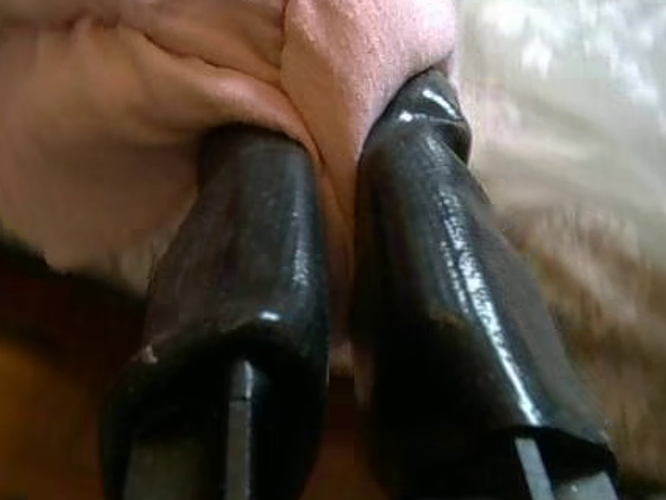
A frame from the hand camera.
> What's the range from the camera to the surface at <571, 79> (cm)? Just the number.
45.9
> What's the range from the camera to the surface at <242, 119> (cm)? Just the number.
7.2
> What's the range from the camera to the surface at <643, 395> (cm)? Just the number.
49.8
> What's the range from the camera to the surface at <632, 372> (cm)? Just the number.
47.6
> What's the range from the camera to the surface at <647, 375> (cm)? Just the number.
47.5
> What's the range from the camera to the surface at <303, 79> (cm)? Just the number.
7.2
